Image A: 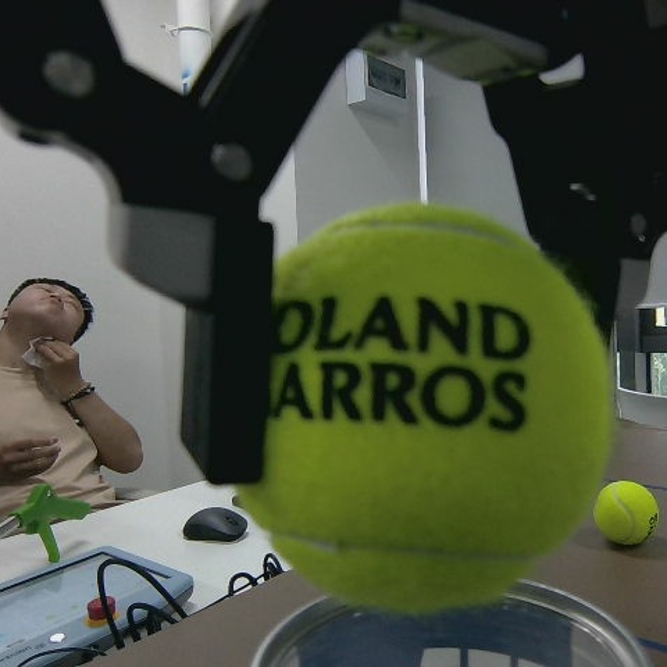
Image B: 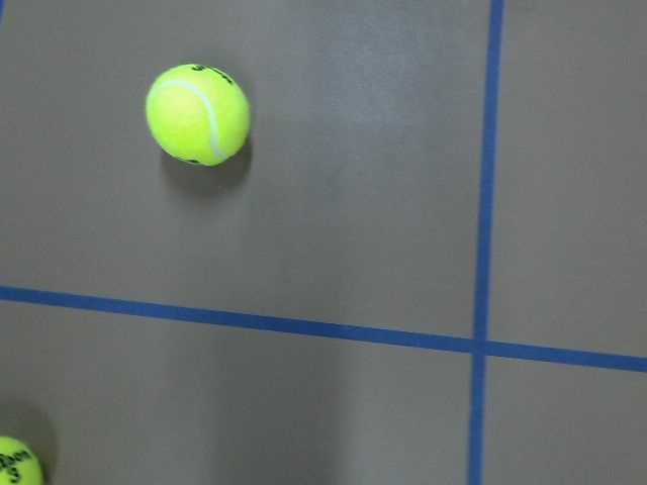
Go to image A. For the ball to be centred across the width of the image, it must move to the left.
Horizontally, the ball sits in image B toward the left.
